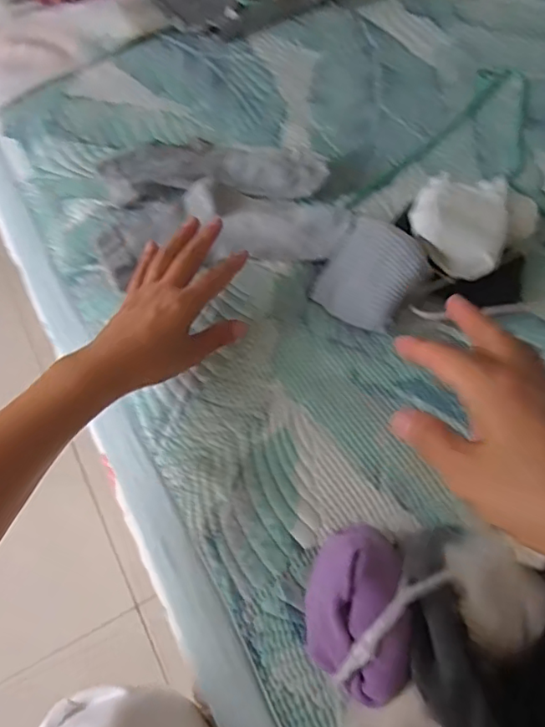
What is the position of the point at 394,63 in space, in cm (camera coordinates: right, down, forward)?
(15.5, -38.0, 69.7)

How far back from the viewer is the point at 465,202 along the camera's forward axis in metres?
0.480

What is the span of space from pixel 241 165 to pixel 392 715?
1.638 feet

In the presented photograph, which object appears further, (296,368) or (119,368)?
(296,368)

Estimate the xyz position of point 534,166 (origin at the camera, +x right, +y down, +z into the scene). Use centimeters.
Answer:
(28.6, -21.5, 60.1)

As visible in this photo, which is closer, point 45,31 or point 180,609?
point 180,609

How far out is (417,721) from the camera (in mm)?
299

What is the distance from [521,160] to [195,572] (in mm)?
540

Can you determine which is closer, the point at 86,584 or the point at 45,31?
the point at 45,31

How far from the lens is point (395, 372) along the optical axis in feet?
1.519

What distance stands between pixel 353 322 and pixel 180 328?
15.0 cm

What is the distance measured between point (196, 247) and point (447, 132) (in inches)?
14.37

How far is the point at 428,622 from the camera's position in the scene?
31.3cm

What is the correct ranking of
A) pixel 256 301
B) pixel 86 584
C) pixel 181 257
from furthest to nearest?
1. pixel 86 584
2. pixel 256 301
3. pixel 181 257

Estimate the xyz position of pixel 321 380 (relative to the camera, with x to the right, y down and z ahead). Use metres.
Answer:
(0.041, 0.014, 0.464)

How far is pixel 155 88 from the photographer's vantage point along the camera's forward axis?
660 mm

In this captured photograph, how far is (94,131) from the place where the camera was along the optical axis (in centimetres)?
61.6

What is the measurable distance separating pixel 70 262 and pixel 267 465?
0.973 ft

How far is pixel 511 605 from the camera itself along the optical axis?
323mm

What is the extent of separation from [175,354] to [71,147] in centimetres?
33.3

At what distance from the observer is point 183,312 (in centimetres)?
42.1

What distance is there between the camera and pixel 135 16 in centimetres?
70.5

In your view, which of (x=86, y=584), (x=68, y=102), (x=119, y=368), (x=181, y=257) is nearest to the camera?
(x=119, y=368)
